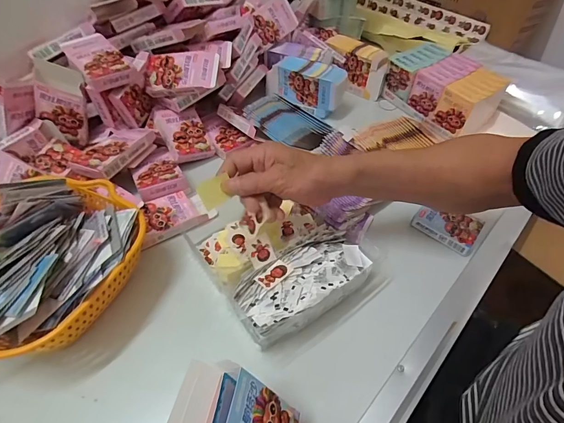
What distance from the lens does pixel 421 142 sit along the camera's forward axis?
0.598 meters

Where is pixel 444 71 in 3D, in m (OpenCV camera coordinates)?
(0.330, -0.284, 0.666)

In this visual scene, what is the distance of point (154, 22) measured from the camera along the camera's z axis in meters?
0.656

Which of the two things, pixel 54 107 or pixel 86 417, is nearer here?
pixel 86 417

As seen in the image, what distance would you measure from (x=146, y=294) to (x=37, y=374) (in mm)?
125

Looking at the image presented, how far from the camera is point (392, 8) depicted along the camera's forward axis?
1.056 metres

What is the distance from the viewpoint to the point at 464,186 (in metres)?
0.382

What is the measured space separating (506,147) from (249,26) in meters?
0.510

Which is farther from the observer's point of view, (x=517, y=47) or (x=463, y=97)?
(x=517, y=47)

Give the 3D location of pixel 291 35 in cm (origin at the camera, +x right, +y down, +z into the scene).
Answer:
(2.4, -38.3, 74.7)

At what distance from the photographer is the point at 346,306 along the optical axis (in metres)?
0.424

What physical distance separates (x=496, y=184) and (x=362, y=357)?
25.3 cm

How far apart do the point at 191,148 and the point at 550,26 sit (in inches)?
41.91

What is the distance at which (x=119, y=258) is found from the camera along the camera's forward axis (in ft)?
1.228

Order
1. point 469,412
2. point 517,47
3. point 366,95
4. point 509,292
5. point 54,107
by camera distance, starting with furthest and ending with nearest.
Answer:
1. point 509,292
2. point 517,47
3. point 366,95
4. point 54,107
5. point 469,412

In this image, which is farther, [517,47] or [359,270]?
[517,47]

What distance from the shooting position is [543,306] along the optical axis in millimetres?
1041

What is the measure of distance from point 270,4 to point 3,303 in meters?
0.665

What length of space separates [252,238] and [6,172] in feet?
1.145

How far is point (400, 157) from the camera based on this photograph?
1.245ft

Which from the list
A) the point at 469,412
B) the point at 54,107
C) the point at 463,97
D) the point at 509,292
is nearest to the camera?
the point at 469,412

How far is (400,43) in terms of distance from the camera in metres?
0.903

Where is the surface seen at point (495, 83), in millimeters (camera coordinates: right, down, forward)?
(425, -255, 643)
